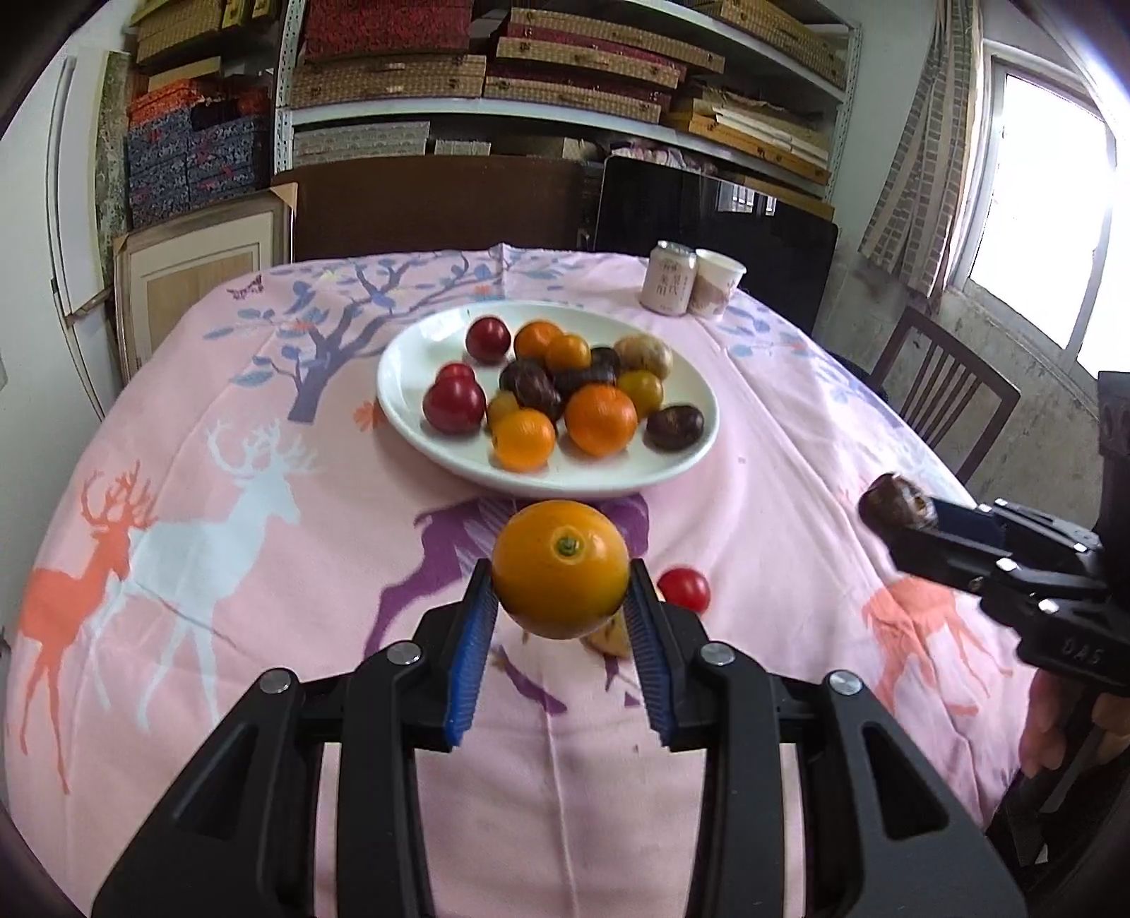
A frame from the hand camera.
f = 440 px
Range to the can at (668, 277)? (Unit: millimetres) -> 504
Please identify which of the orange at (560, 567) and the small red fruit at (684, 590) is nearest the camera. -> orange
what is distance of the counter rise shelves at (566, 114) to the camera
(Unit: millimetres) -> 938
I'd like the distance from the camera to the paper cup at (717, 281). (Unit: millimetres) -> 509
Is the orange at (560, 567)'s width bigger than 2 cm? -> yes
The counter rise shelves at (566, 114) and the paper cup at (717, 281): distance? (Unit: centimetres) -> 88.7
